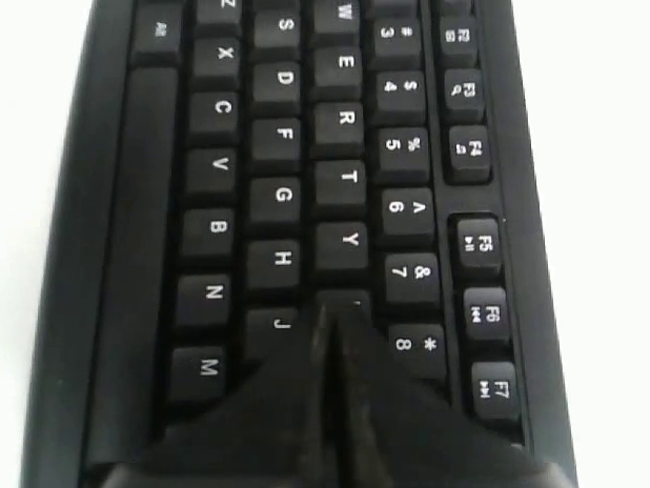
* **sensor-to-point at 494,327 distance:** 5.4 inches
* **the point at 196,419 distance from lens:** 5.3 inches
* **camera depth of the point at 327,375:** 3.8 inches
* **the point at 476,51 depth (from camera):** 6.2 inches
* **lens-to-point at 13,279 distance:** 6.5 inches
